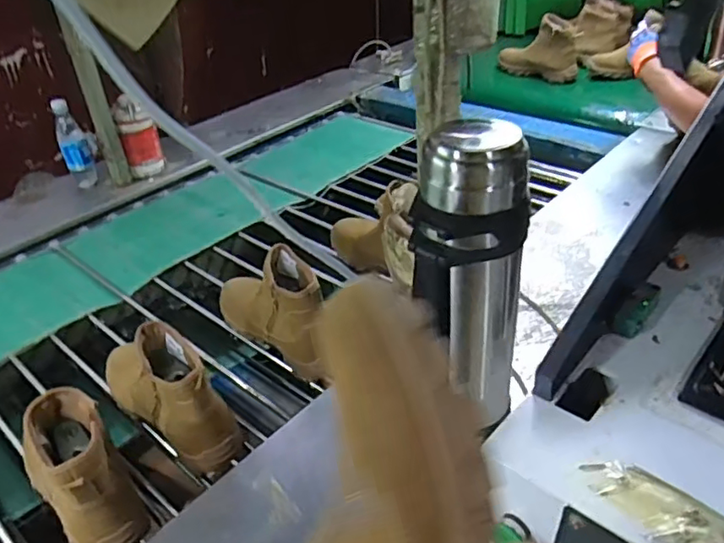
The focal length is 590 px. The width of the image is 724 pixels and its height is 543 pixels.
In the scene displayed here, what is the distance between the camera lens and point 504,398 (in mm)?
707

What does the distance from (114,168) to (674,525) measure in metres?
1.324

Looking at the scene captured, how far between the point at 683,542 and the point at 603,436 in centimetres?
11.4

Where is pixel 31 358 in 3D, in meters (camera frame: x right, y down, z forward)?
(-0.704, 0.186, 1.266)

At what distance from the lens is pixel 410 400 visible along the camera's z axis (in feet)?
0.953

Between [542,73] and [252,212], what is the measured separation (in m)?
1.092

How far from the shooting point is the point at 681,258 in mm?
792

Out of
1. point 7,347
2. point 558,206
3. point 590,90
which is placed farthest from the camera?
point 590,90

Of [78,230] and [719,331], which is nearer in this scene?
[719,331]

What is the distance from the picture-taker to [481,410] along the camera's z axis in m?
0.698

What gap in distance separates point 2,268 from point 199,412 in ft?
2.516

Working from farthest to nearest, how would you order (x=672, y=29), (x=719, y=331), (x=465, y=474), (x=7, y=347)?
(x=7, y=347), (x=719, y=331), (x=672, y=29), (x=465, y=474)

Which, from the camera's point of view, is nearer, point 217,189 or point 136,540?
point 136,540

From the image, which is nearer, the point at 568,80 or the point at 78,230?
the point at 78,230

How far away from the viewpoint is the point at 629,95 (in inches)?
70.96

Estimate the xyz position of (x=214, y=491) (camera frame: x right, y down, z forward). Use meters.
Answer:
(-0.183, 0.273, 0.730)

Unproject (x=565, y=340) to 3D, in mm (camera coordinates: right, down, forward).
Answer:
(216, 73, 624)

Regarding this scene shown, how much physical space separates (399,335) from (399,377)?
0.024m

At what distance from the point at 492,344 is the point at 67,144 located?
1.155 m

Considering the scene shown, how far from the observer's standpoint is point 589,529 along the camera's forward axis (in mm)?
514

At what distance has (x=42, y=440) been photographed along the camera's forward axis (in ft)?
2.169

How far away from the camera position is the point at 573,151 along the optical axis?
149.5cm

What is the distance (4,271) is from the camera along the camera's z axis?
121.8 centimetres
